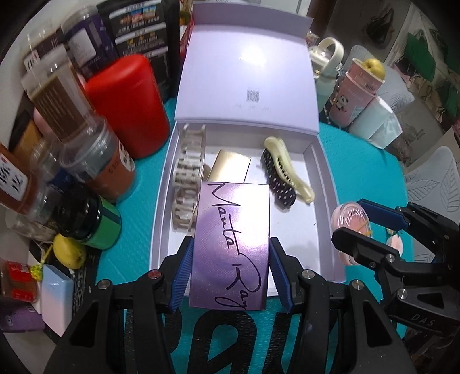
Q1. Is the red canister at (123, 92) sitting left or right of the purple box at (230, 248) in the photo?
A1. left

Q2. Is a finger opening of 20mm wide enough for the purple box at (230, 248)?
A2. no

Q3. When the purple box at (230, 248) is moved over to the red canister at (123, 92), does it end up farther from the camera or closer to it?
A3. farther

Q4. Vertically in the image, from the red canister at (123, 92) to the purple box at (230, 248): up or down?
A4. down

